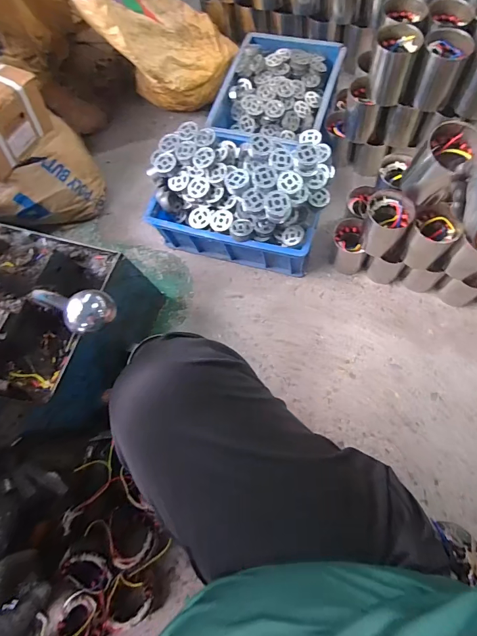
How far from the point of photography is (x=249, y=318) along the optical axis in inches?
37.25

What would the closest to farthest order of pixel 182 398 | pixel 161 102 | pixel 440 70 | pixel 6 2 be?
1. pixel 182 398
2. pixel 440 70
3. pixel 6 2
4. pixel 161 102

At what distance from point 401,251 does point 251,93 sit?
60.7 cm

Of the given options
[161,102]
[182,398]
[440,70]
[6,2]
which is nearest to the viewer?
[182,398]

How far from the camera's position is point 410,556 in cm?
41.3

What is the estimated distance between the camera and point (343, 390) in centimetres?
86.9

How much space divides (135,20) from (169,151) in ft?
1.470

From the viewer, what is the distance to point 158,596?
80.6 cm

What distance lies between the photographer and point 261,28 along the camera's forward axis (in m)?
1.134

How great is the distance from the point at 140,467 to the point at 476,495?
72.1 cm

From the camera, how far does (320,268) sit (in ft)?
3.140

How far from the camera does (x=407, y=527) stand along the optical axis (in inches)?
17.58

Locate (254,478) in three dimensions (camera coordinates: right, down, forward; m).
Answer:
(0.023, 0.162, 0.419)

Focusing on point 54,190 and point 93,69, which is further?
point 93,69

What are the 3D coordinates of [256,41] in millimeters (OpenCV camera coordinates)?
(60, -855, 1032)

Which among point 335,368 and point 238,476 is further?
point 335,368

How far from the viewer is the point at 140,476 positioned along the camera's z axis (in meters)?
0.417

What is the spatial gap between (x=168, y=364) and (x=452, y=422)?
712mm

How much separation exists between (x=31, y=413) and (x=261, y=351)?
1.529ft

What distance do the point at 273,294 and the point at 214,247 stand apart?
0.194 metres

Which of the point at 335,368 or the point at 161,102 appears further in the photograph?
the point at 161,102

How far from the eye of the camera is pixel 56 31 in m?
0.920

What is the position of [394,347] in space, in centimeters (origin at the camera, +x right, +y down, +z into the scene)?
(38.1, 6.3, 86.8)
